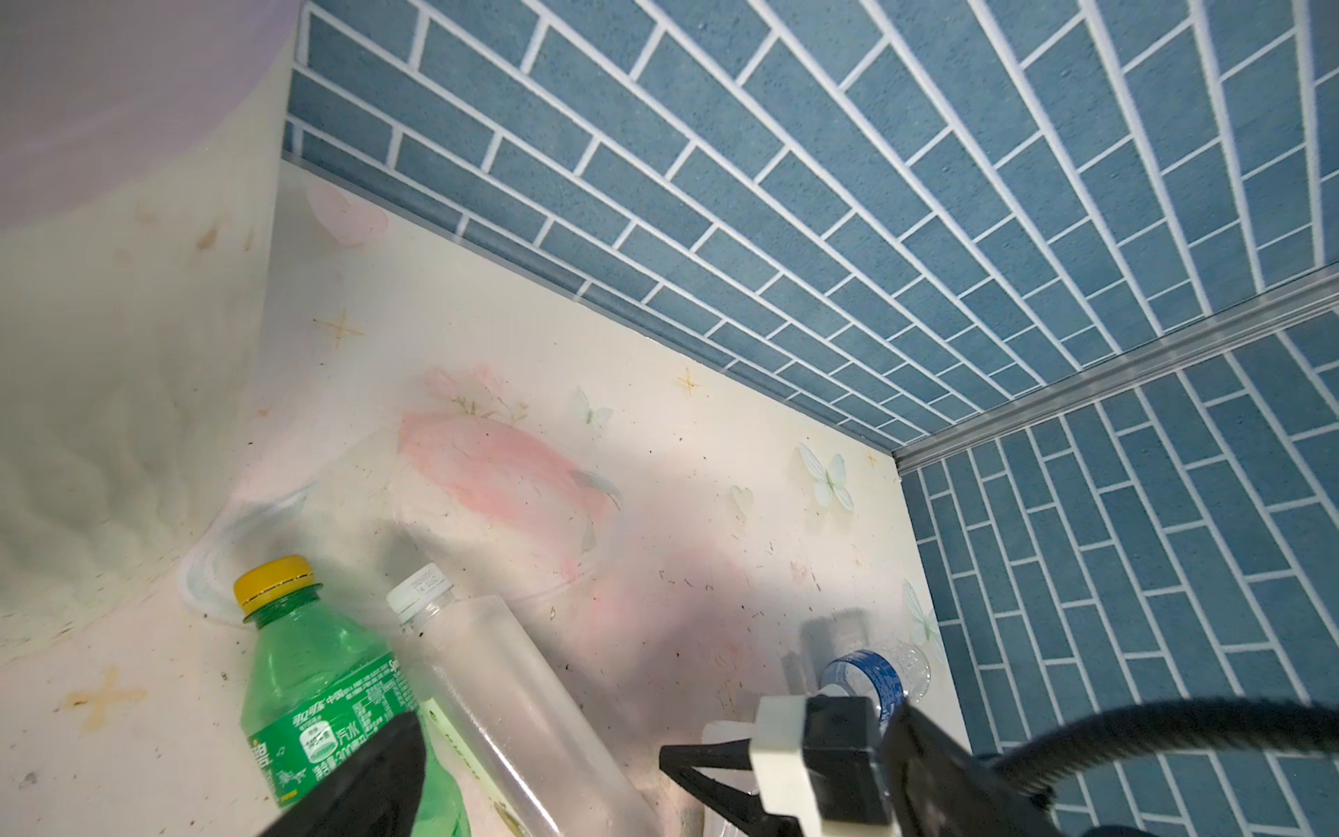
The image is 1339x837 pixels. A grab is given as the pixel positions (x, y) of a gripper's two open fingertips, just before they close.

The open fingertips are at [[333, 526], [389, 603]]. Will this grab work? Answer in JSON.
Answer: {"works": false, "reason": "finger_hits_object"}

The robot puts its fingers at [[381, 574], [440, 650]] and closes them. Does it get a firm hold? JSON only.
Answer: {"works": true}

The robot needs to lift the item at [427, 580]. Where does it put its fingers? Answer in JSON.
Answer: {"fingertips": [[391, 569], [441, 647]]}

